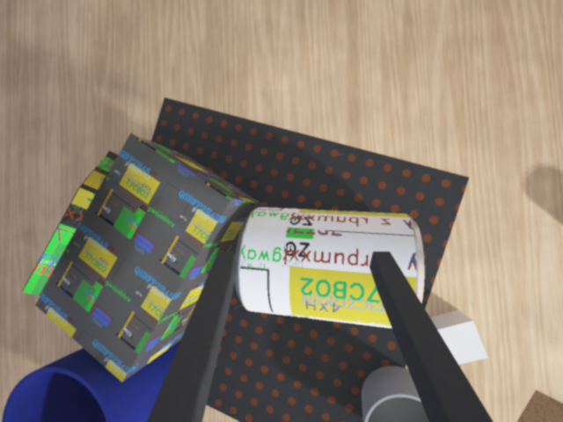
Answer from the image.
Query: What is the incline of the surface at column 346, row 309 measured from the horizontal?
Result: 37 deg
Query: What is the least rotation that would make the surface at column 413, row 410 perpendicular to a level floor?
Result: 90 deg
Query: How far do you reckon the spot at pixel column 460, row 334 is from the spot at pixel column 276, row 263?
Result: 135 millimetres
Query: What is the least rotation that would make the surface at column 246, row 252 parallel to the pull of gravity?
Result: 77 deg
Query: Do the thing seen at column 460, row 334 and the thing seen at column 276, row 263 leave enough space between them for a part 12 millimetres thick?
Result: Yes
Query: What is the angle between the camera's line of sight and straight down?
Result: 12 deg
